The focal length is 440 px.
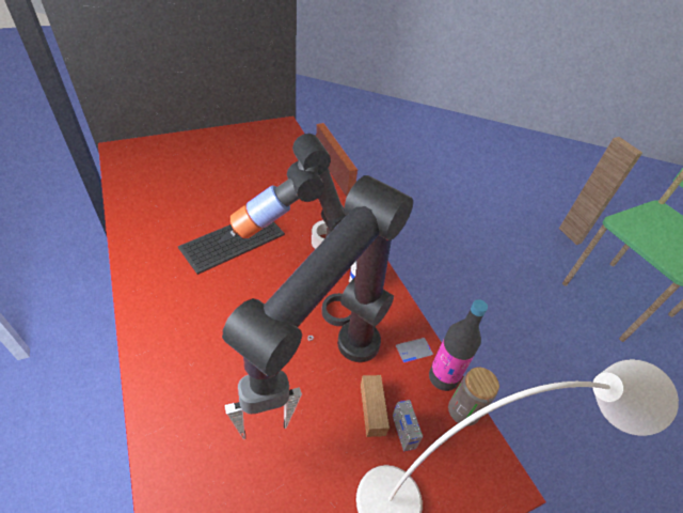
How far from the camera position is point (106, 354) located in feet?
6.138

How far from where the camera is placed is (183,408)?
1.000 metres

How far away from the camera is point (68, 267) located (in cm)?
217.4

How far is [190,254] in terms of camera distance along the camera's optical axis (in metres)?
1.301

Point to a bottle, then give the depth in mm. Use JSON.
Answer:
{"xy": [458, 348], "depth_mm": 952}

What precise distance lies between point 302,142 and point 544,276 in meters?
1.888

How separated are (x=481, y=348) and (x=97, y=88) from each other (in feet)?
6.227

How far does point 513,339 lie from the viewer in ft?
6.870

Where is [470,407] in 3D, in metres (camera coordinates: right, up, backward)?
(0.283, -0.332, -0.960)

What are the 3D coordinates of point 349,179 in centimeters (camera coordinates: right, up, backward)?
(4.1, 39.4, -222.2)

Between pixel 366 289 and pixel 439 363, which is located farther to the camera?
pixel 439 363

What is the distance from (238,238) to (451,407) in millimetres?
786

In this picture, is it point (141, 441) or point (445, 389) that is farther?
point (445, 389)

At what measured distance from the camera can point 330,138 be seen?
2.372 meters

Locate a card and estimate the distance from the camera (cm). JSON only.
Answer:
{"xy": [414, 350], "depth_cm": 115.6}

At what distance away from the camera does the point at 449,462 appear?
967 mm

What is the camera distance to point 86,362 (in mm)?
1837

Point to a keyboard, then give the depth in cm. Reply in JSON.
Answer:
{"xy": [217, 254], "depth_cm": 131.1}

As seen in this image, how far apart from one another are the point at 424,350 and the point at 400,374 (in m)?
0.102

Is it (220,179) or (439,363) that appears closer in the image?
(439,363)
